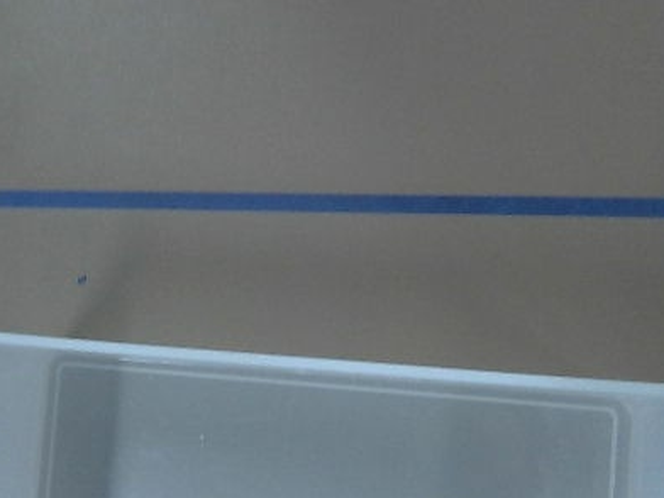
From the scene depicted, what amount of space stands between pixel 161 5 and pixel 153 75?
0.038m

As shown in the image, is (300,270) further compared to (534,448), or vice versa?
(300,270)

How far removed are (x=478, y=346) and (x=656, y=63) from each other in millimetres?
162

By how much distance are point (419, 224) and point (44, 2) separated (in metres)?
0.244

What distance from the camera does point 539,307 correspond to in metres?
0.387

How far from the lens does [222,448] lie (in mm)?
399

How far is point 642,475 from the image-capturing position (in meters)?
0.365

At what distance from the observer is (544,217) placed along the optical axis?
0.392 m

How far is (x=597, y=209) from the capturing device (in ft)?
1.275

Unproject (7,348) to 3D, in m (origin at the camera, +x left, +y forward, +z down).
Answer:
(0.140, 0.334, 0.043)

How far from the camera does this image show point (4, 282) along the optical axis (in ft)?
1.408

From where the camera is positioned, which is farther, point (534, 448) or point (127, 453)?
point (127, 453)

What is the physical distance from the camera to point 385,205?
0.404 m

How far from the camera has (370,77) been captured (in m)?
0.414

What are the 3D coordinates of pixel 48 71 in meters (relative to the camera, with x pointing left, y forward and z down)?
(0.158, 0.441, -0.098)

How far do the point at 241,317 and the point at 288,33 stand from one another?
15.2 centimetres

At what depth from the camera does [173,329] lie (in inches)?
16.21

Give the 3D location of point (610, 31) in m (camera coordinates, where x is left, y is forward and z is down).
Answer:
(-0.137, 0.399, -0.106)

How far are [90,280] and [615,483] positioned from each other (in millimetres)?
285

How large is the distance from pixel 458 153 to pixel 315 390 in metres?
0.139
